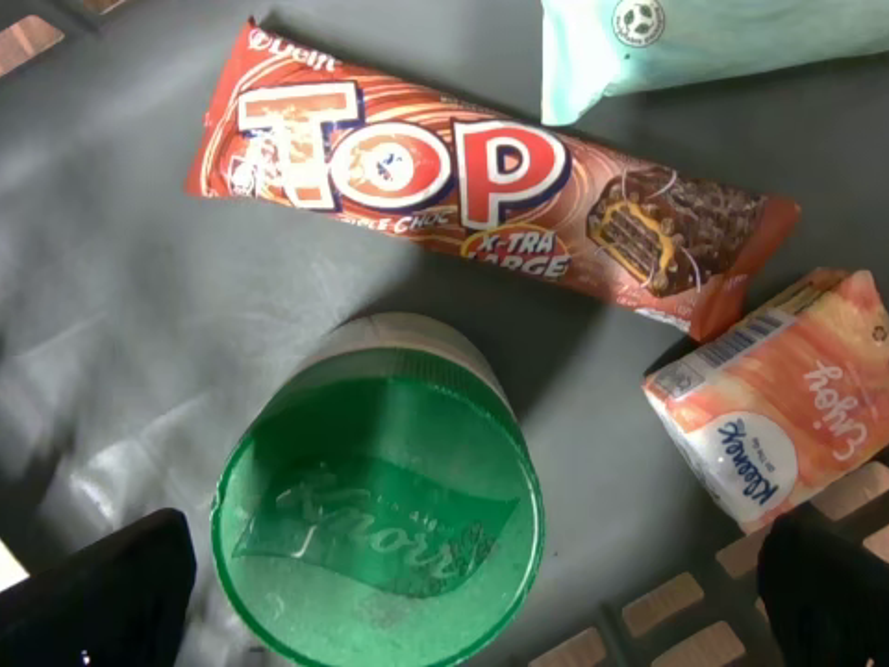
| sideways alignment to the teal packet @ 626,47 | Right 4.3 centimetres. |
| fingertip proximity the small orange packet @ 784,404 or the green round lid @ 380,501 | The green round lid. |
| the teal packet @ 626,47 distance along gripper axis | 11.5 centimetres. |
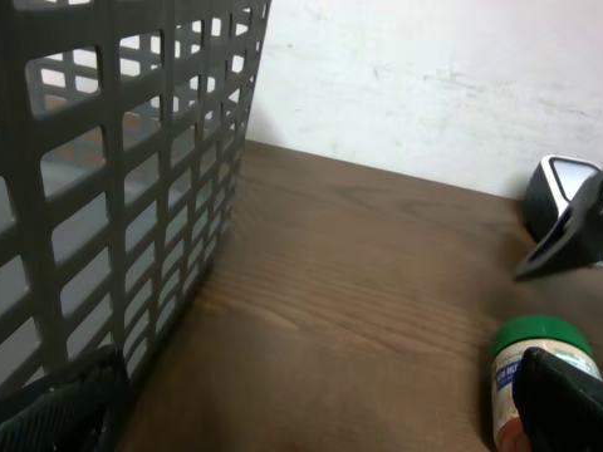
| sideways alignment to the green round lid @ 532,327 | Right 14.8 centimetres. |
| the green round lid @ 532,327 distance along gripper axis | 15.1 centimetres. |
